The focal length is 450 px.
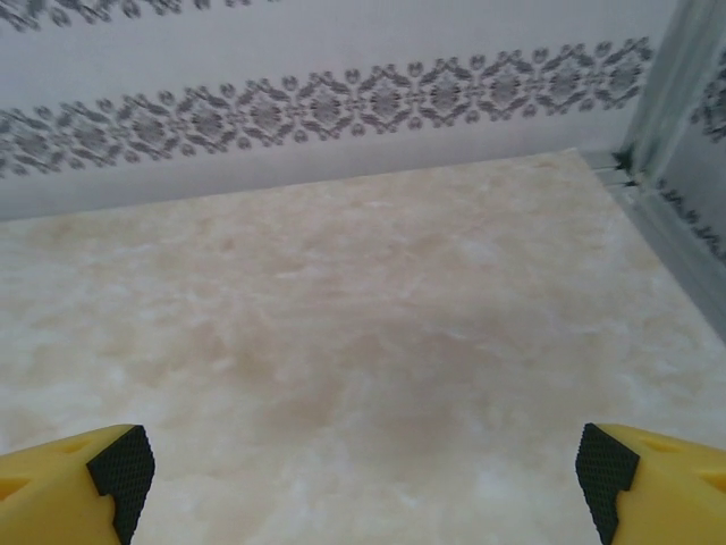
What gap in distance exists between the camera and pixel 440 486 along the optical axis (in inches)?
10.43

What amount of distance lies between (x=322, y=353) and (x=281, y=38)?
28.0 cm

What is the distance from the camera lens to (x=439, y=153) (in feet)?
1.60

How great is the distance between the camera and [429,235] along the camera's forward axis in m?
0.41

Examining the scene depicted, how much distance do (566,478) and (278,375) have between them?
19.9 centimetres

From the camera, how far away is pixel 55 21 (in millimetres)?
369

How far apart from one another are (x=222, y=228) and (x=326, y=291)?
139mm

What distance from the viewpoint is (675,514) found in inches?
2.60

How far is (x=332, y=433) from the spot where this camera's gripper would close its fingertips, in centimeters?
21.1

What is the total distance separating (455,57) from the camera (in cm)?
42.0

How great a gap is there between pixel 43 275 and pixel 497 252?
419 mm

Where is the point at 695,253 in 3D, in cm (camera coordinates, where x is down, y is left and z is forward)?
(-2.0, -28.8, 38.2)

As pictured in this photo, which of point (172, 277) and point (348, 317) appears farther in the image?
point (172, 277)

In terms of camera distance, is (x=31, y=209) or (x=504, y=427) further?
(x=31, y=209)

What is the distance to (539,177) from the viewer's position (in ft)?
1.50

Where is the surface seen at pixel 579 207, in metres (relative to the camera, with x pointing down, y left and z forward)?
(-0.067, -0.206, 0.423)

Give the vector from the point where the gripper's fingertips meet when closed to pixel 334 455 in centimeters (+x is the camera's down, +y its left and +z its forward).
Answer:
(7.8, 1.9, 18.9)

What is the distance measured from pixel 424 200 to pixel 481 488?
0.27m

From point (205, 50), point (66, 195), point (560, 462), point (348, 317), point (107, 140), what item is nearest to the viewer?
point (560, 462)

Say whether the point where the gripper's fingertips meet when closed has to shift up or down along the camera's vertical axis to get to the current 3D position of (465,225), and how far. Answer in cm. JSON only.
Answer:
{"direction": "up", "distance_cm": 8.4}

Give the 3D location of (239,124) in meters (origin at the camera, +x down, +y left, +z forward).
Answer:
(-0.154, 0.124, 0.447)

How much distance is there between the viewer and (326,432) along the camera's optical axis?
0.962ft

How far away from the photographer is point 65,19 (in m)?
0.37

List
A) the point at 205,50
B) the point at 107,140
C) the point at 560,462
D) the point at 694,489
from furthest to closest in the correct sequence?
the point at 107,140
the point at 205,50
the point at 560,462
the point at 694,489

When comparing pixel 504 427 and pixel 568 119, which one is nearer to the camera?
pixel 504 427

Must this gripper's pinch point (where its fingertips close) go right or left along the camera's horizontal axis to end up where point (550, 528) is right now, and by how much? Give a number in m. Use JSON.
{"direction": "right", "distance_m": 0.104}

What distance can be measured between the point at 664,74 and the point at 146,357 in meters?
0.54
